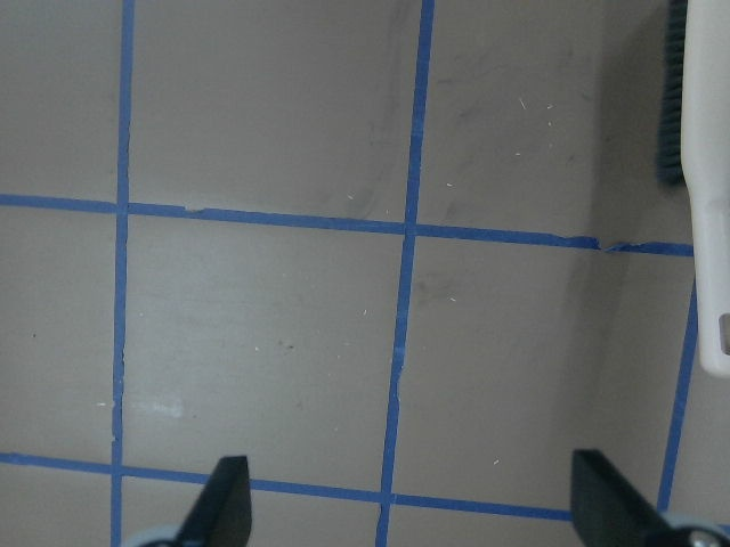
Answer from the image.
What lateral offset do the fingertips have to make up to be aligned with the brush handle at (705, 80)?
right by 0.217 metres
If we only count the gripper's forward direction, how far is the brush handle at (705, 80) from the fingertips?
0.221 metres
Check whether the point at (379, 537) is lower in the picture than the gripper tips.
yes
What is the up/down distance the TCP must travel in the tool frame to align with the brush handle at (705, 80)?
up by 0.170 metres
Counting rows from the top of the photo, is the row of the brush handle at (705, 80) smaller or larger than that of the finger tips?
smaller
